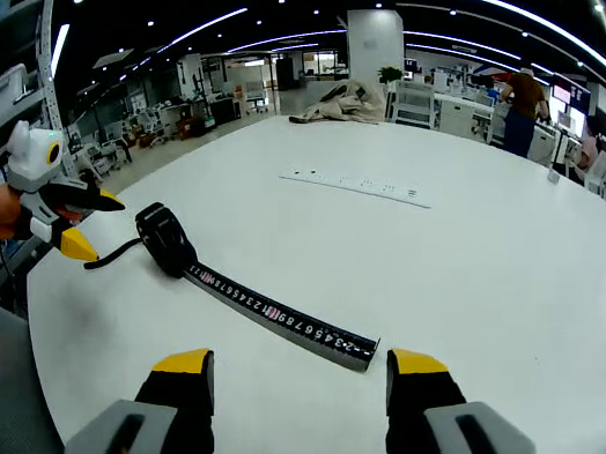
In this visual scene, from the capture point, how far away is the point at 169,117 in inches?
167.08

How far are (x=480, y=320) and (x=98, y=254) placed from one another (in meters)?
0.60

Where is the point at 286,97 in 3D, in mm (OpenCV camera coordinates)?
(-400, -3146, 5343)

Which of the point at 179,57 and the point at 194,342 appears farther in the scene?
the point at 179,57

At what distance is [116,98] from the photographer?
3952mm

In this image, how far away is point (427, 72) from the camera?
4.74 metres

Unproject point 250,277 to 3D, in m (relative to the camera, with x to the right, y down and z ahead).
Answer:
(-0.062, 0.060, 0.281)

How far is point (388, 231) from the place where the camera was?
0.33 meters

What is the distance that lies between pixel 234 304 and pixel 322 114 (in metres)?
0.89

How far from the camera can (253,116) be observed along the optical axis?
4.84 meters

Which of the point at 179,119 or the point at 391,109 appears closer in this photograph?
the point at 391,109

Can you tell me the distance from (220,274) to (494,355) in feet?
1.04

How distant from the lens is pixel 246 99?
5165mm

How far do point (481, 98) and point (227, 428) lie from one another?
594.2cm

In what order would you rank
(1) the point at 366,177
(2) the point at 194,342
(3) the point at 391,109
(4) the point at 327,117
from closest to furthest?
(2) the point at 194,342 < (1) the point at 366,177 < (4) the point at 327,117 < (3) the point at 391,109

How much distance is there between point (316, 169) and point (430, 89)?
275.1 centimetres

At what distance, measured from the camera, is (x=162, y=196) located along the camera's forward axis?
0.49 meters

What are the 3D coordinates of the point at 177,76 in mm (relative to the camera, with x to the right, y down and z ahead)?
(-3153, -3860, 4759)

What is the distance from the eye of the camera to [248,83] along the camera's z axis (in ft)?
16.76

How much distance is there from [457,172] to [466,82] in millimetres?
6126

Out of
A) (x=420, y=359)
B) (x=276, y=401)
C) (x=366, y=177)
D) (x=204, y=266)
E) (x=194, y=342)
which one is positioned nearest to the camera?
(x=420, y=359)

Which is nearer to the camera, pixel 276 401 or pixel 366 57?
pixel 276 401

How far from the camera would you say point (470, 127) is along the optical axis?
234.5 cm
